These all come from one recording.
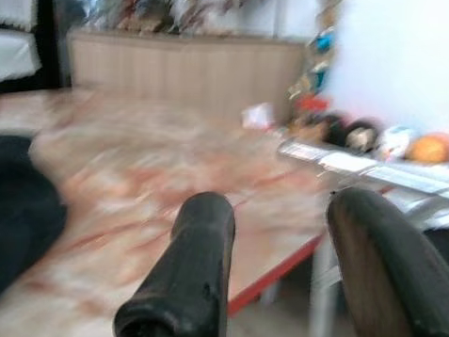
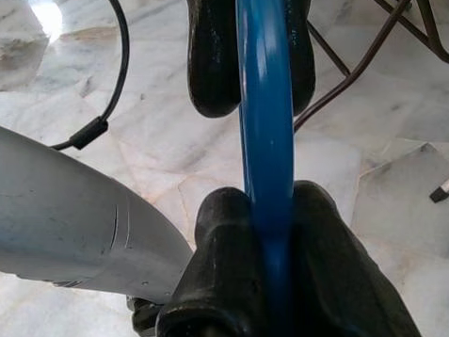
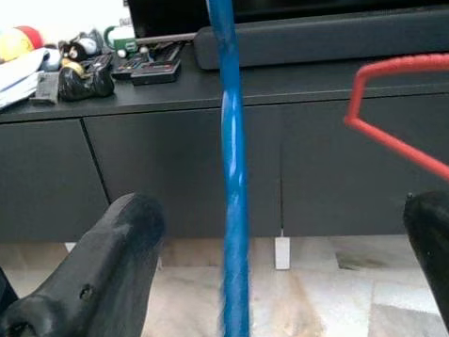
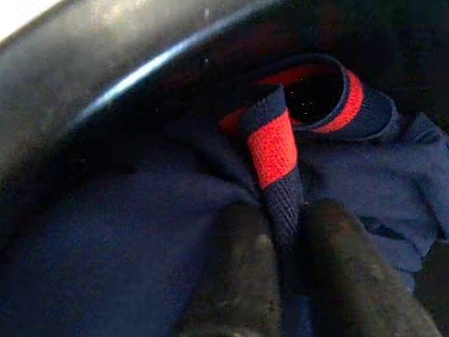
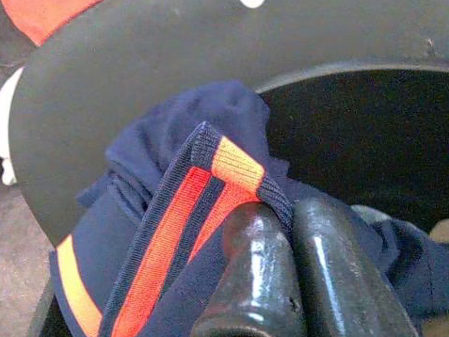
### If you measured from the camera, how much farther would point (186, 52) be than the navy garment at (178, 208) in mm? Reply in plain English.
By about 194 mm.

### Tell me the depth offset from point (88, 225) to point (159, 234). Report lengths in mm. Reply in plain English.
-77 mm, approximately.

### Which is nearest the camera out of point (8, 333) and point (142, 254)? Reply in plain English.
Point (142, 254), by the look of it.

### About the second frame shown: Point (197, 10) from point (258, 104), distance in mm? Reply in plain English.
Roughly 41 mm in a straight line.

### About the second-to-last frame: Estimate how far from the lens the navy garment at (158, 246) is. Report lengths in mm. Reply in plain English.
Approximately 86 mm.

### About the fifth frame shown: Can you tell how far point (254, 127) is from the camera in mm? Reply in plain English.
About 193 mm.

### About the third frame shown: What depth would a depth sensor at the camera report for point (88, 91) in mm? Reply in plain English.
Estimated at 796 mm.

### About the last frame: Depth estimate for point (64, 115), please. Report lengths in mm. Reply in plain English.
Around 341 mm.

